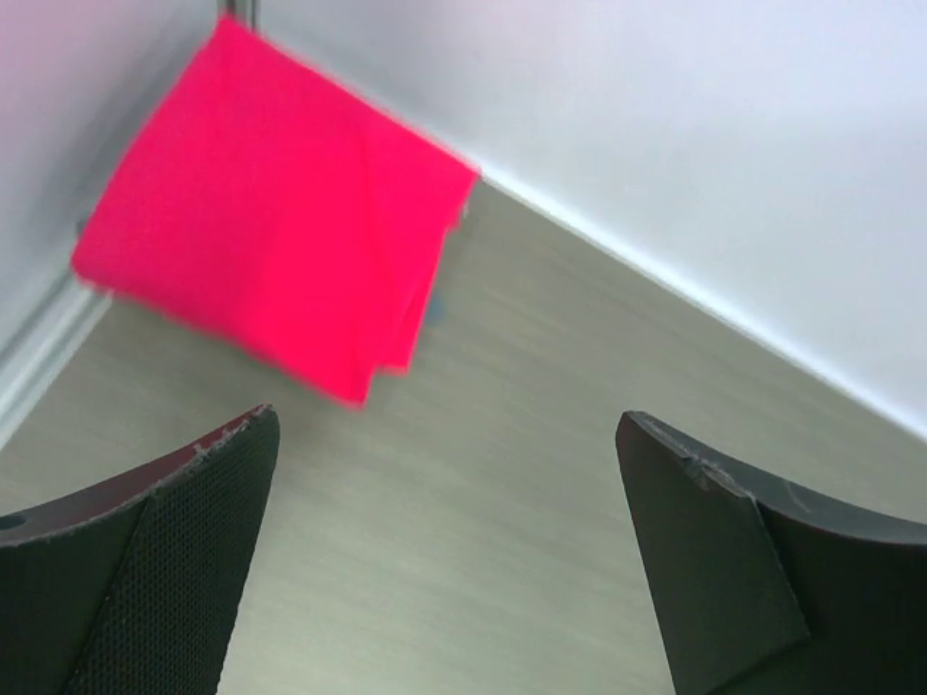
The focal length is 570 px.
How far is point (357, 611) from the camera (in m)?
0.424
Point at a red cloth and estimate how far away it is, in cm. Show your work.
Pixel: (271, 210)
Endpoints: (138, 137), (427, 298)
Span in pixels = √((427 - 138)² + (298 - 137)²) = 331 px
Physical span ≈ 23.3 cm
Distance from the camera = focal length × physical span / span in pixels = 570 × 23.3 / 331 = 40.1 cm
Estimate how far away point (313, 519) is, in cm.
43.3
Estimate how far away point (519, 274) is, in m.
0.566
